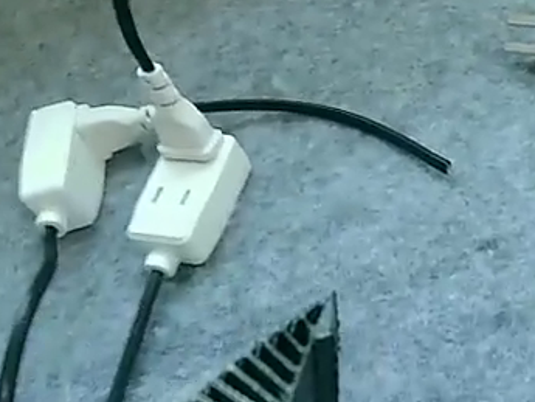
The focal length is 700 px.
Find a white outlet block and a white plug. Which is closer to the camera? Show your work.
White outlet block: at (186, 204), depth ≈ 24.7 cm
White plug: at (72, 138), depth ≈ 27.3 cm
Comparison: 24.7 < 27.3
Answer: white outlet block
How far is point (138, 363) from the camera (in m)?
0.239
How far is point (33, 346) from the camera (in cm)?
25.5
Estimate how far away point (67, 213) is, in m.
0.264
